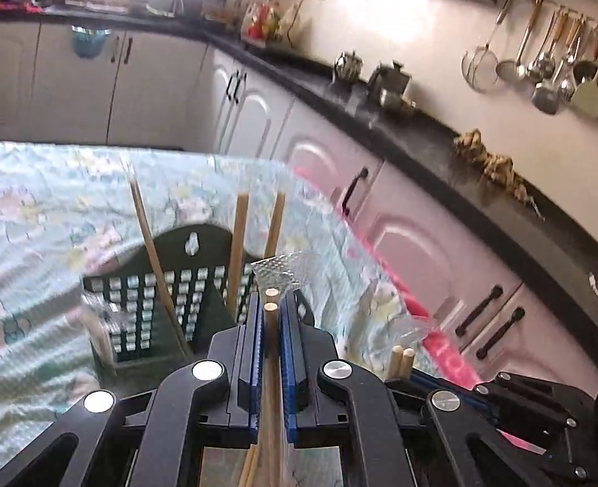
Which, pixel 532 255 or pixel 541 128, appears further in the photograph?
pixel 541 128

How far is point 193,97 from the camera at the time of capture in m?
1.59

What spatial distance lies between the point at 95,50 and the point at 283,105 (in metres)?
0.92

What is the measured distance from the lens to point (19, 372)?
22.2cm

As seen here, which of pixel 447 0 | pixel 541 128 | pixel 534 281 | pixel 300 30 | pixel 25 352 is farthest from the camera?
pixel 300 30

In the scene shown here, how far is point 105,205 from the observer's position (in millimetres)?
452

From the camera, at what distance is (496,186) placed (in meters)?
0.83

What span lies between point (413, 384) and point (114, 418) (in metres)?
0.12

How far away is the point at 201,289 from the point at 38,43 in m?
1.52

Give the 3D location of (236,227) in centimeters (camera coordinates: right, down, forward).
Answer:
(-4.9, -1.3, 27.0)

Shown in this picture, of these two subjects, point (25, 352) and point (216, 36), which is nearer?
point (25, 352)

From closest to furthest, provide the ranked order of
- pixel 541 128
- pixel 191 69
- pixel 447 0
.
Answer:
pixel 541 128, pixel 447 0, pixel 191 69

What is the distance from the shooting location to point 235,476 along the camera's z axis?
0.821 ft

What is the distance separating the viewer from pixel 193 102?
5.246 ft

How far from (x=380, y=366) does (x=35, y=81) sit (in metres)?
1.68

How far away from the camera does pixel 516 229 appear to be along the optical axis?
1.825 ft

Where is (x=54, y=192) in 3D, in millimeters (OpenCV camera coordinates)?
(-367, -73, 425)

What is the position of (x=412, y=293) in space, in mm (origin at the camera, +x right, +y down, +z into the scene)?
(235, 103, 684)

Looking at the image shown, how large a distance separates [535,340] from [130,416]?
61.3cm

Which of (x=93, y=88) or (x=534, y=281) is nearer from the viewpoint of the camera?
(x=534, y=281)

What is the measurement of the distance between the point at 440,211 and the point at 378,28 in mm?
1152

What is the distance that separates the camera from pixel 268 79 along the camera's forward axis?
3.508 feet

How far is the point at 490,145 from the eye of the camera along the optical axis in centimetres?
101.9
